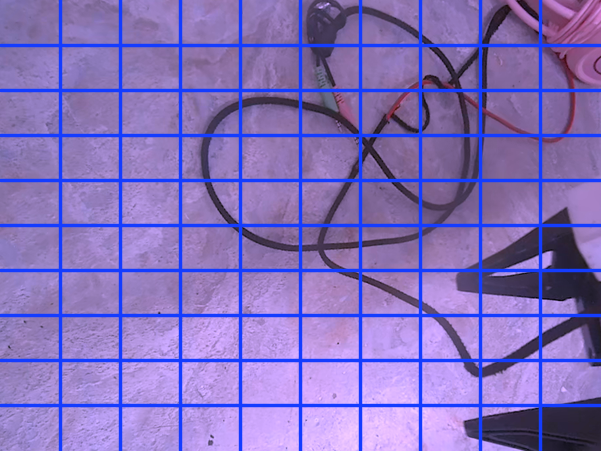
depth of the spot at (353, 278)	0.36 m.
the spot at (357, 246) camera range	0.36 m.
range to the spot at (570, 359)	0.42 m.
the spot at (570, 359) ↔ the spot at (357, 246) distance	0.26 m.
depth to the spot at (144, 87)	0.34 m.
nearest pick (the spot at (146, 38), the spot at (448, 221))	The spot at (146, 38).
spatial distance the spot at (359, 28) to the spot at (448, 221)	0.17 m.
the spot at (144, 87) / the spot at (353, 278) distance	0.20 m.
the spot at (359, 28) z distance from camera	0.40 m.
